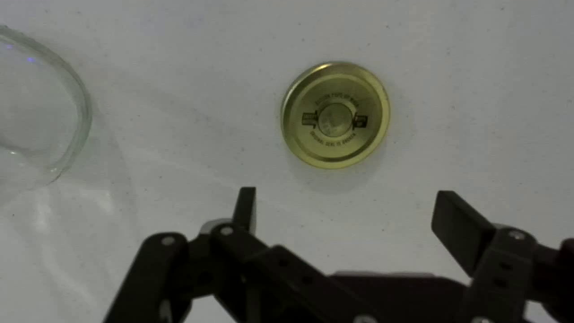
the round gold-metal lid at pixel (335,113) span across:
6.6cm
